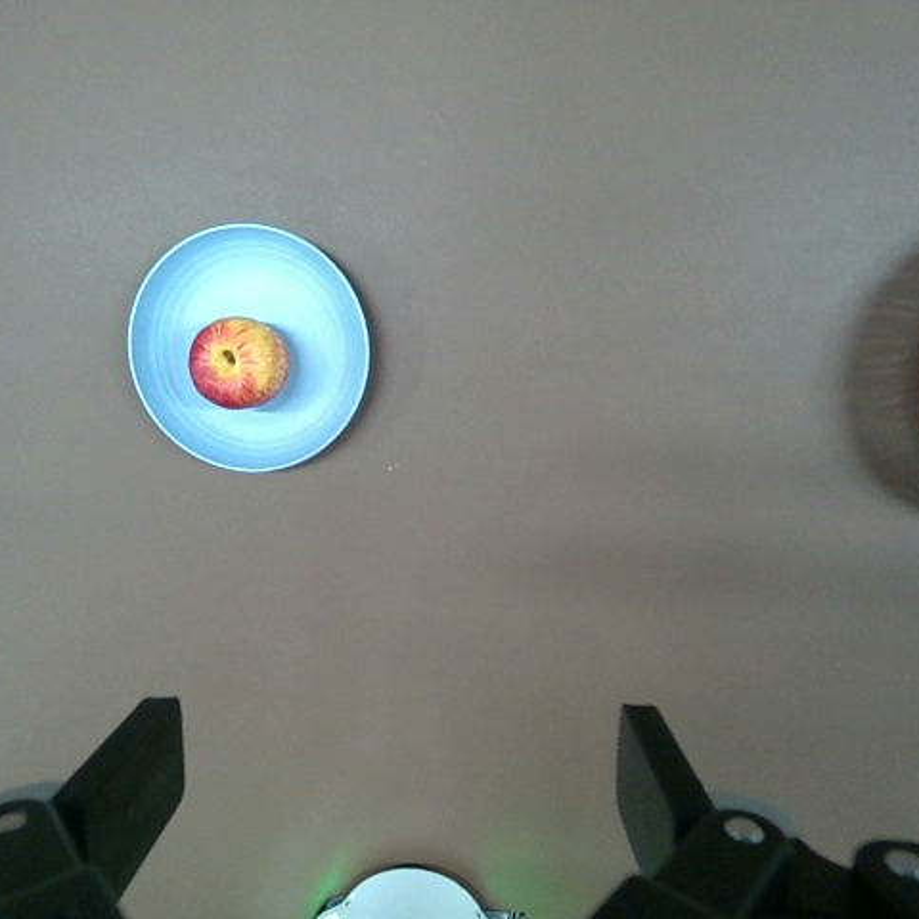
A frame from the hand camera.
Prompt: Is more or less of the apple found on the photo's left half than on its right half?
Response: more

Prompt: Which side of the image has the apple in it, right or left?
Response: left

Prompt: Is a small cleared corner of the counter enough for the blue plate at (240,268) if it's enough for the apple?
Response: no

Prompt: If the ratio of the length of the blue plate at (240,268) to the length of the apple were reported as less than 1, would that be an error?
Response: yes

